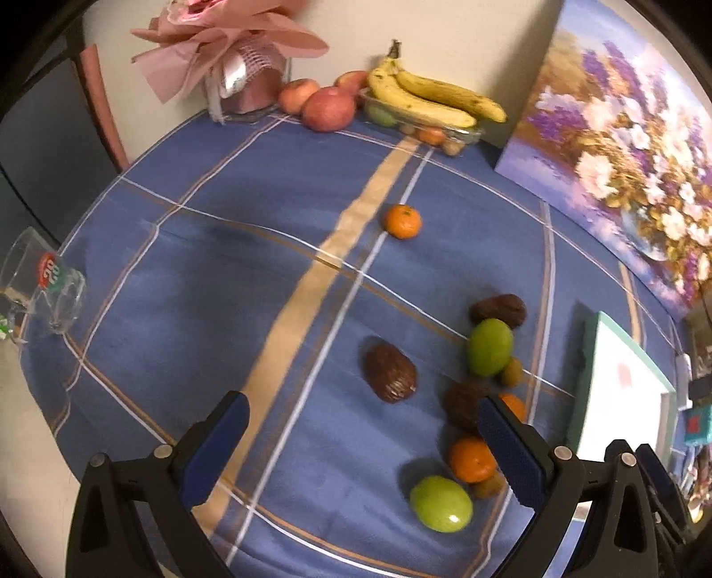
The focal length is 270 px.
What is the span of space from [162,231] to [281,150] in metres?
0.18

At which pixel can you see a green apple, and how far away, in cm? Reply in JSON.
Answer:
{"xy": [490, 346], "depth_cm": 19.2}

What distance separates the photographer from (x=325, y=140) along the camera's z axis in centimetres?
31.8

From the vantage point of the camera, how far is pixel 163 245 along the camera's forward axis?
22.6 cm

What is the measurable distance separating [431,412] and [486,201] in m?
0.26

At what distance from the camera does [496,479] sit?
0.16 m

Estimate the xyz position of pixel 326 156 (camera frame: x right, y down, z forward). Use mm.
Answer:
(-42, -195, 301)

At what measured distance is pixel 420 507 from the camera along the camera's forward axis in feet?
0.47

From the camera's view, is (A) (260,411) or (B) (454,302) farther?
(B) (454,302)

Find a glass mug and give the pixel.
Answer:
(49,289)

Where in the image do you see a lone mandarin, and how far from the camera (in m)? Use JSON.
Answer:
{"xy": [402, 220], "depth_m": 0.239}

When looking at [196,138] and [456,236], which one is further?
[196,138]

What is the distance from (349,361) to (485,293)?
5.73 inches

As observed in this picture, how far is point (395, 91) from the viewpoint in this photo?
28.8cm

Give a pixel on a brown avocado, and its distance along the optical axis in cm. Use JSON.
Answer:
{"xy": [391, 373], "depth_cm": 18.1}

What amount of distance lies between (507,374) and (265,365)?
193 mm

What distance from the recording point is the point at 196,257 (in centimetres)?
22.4

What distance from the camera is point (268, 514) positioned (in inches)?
5.89

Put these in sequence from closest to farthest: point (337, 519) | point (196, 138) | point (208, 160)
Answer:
1. point (337, 519)
2. point (208, 160)
3. point (196, 138)

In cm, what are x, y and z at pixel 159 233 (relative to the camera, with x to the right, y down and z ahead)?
(-22.0, -8.7, 23.2)

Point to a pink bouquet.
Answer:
[240,53]

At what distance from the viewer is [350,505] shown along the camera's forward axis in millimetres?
160
